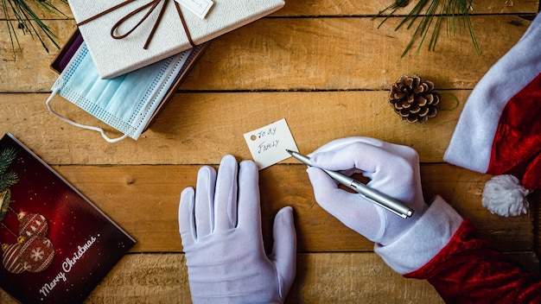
Operator: depth from camera for the handwritten note card @ (270, 143)
(1) 58.8 centimeters
(2) 38.1 centimeters
Robot: 1
Operator: What's the depth to the blue surgical face mask?
(1) 89.2 centimeters
(2) 54.6 centimeters
(3) 237.5 centimeters
(4) 145.5 centimeters
Robot: 2
Operator: What's the camera's distance to the mask ear loop?
(1) 58.4 centimeters
(2) 13.2 centimeters
(3) 21.7 centimeters
(4) 35.6 centimeters
Robot: 1
